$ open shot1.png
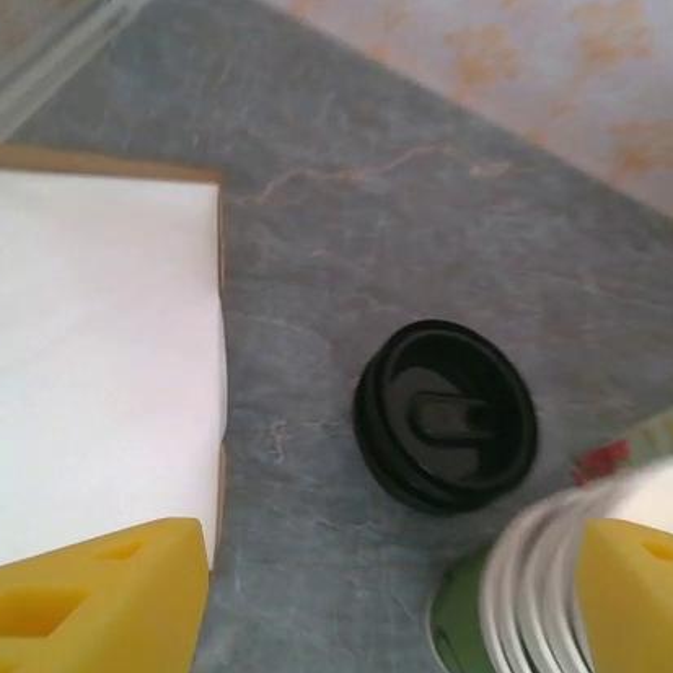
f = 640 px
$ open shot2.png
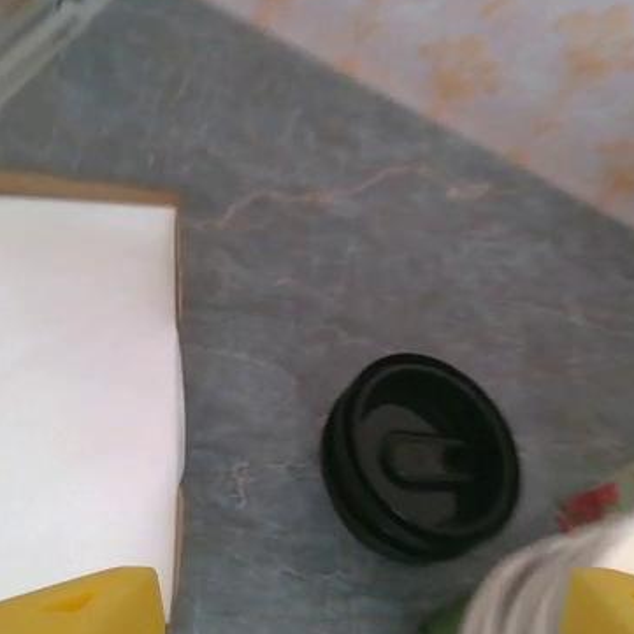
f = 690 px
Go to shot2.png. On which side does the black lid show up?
right
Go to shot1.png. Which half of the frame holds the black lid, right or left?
right
